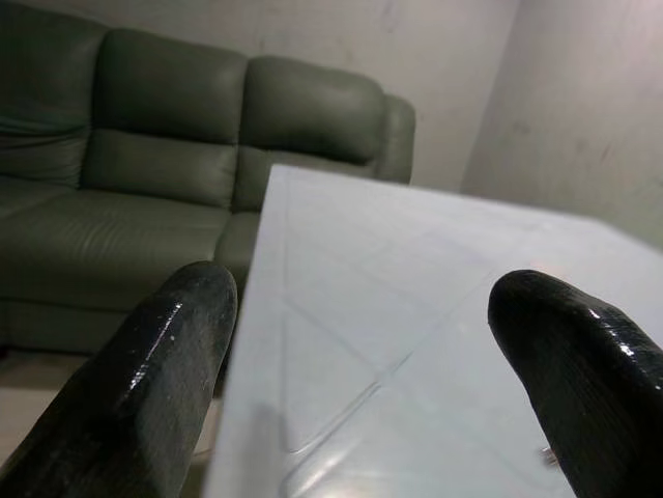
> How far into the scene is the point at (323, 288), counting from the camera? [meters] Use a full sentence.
The point at (323, 288) has a depth from the camera of 0.369 m.
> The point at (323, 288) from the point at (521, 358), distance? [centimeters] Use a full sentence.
The direct distance between the point at (323, 288) and the point at (521, 358) works out to 28.4 cm.
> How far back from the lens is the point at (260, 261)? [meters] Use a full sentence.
The distance from the camera to the point at (260, 261) is 0.394 m.
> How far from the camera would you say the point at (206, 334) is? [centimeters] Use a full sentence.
From the lens, the point at (206, 334) is about 8.1 cm away.
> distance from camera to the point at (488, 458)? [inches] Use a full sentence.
The z-distance from the camera to the point at (488, 458) is 8.6 in.
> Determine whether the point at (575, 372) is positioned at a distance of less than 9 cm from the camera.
yes
